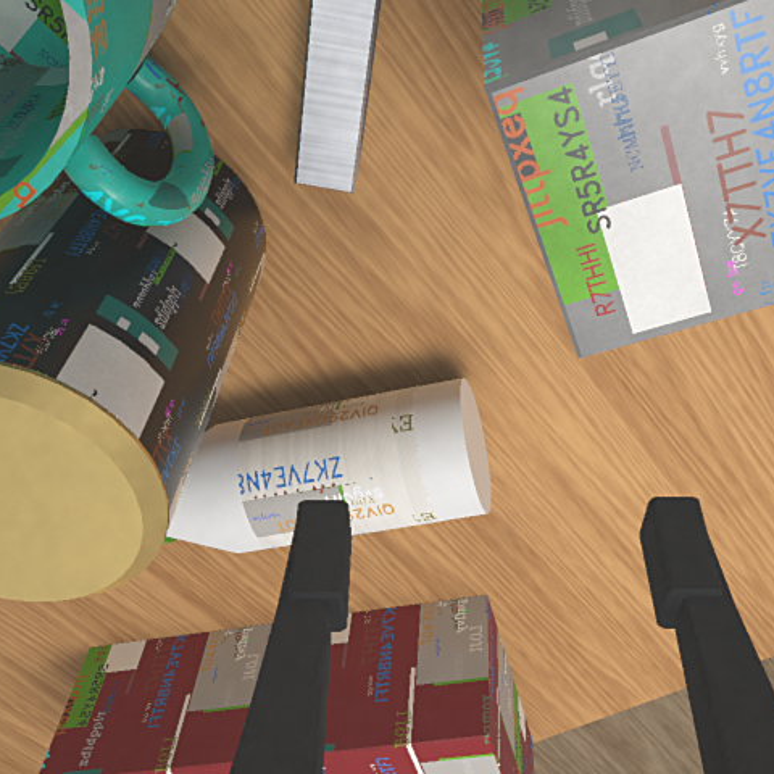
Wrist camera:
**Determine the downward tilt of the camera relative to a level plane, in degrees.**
53

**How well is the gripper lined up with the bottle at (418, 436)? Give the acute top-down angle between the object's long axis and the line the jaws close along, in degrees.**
15

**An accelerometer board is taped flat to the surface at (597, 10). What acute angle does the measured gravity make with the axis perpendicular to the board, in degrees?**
90

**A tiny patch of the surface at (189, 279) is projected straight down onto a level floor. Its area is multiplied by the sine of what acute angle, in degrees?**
0

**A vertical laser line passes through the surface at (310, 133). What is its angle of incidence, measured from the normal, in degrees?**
1

